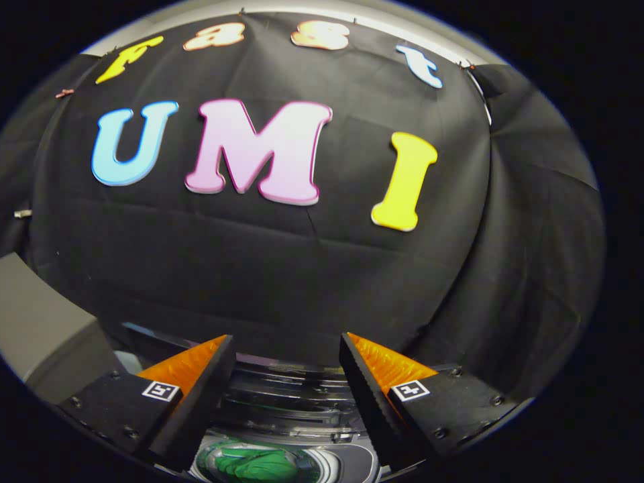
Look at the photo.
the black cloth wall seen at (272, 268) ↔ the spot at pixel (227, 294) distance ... 17.5 centimeters
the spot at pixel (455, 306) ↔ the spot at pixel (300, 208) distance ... 70.2 centimeters
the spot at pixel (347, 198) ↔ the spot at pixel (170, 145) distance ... 54.0 centimeters
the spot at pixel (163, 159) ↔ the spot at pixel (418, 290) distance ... 94.2 centimeters
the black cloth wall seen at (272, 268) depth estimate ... 59.0 centimeters
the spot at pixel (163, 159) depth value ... 45.5 centimeters
